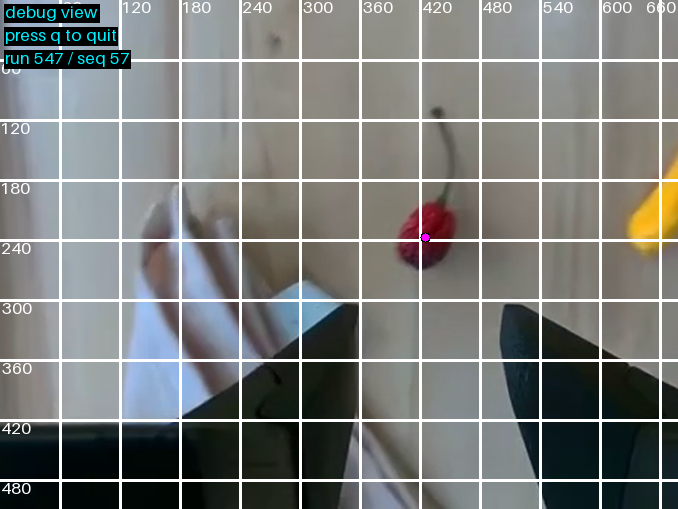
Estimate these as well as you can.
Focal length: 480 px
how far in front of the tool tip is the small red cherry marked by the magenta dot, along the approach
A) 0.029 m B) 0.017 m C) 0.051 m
C
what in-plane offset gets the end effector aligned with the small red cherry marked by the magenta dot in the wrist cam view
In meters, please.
0.001 m left; 0.005 m up
